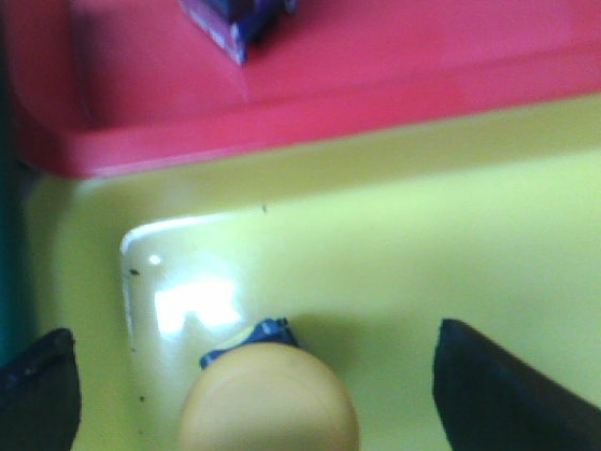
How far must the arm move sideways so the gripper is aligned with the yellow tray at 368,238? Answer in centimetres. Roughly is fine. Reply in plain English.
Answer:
In the left-right direction, the yellow tray at 368,238 is displaced from the claw by 4 centimetres to the right.
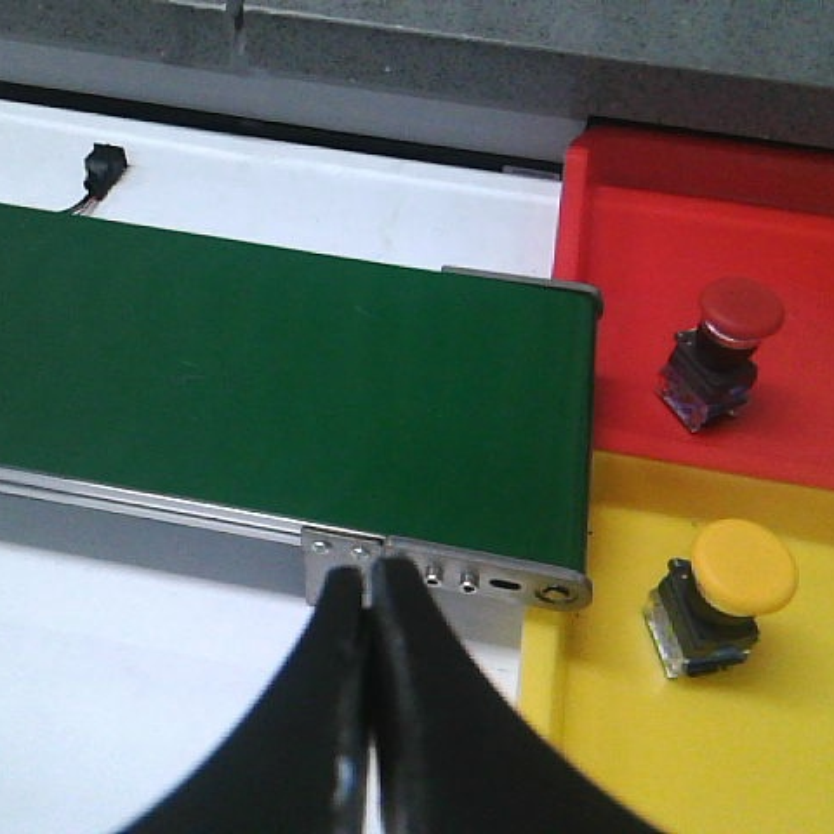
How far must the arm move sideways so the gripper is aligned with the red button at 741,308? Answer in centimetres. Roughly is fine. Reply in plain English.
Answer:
In the left-right direction, the red button at 741,308 is displaced from the claw by 17 centimetres to the right.
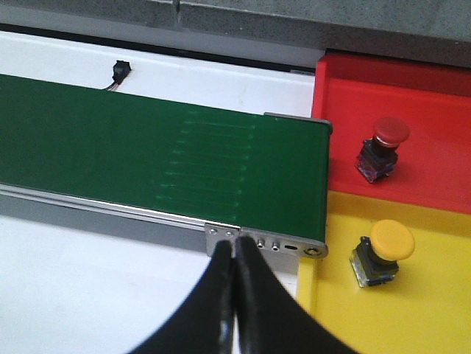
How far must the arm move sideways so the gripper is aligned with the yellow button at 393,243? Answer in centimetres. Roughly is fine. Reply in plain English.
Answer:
In the left-right direction, the yellow button at 393,243 is displaced from the claw by 13 centimetres to the right.
